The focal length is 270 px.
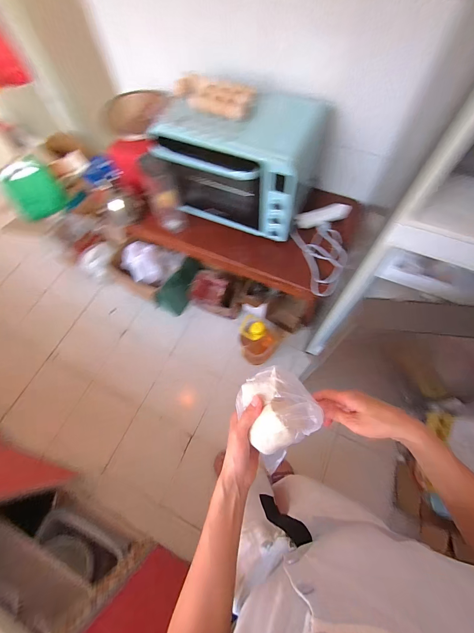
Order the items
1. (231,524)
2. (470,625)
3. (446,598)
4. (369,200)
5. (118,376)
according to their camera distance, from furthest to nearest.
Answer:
(118,376), (369,200), (231,524), (446,598), (470,625)

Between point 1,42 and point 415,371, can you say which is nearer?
point 415,371

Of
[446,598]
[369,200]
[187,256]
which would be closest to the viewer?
[446,598]

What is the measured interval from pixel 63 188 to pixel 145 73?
799 mm

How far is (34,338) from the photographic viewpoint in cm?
160.5

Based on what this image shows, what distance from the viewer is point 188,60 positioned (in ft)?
3.670

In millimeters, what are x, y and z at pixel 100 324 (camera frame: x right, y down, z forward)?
(-764, 46, 1498)

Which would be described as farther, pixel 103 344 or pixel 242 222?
pixel 103 344

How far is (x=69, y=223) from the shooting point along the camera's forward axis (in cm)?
146.7

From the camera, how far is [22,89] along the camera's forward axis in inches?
62.62

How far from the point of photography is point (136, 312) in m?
1.492

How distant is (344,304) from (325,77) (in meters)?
0.852

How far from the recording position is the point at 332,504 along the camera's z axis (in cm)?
56.1

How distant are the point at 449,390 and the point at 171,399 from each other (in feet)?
3.863

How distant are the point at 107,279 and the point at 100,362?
0.454m

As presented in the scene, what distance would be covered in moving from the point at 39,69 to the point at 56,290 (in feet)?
4.006

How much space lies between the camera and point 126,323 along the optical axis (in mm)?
1477

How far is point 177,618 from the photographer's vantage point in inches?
11.50

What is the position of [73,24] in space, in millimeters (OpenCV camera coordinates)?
(-808, -1438, 1323)

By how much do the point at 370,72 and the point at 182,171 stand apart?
2.270 feet

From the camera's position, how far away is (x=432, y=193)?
18.68 inches

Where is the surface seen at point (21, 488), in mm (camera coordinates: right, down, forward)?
(-1045, 831, 1297)

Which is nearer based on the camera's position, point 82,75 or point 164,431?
point 164,431
